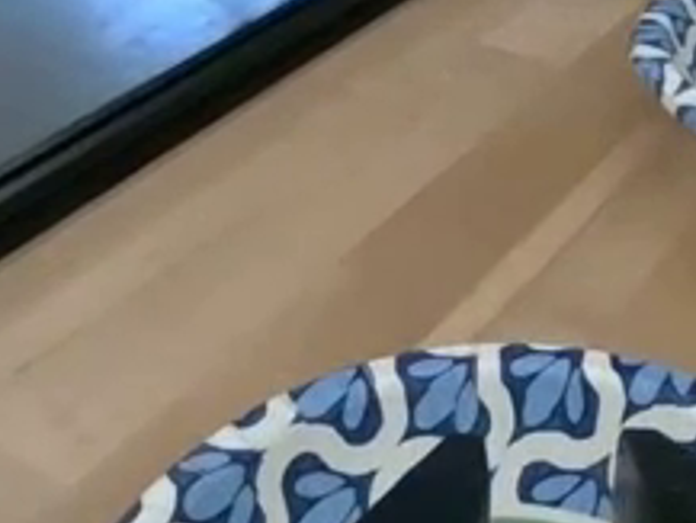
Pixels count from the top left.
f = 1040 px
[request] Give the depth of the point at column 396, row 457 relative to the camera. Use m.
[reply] 0.25 metres.
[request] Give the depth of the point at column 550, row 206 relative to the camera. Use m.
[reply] 0.36 metres.
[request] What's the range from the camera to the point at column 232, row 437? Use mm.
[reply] 233 millimetres.
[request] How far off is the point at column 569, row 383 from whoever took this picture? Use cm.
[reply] 24 centimetres.
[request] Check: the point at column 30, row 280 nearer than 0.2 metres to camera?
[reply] No.
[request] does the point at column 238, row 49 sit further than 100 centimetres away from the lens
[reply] No.
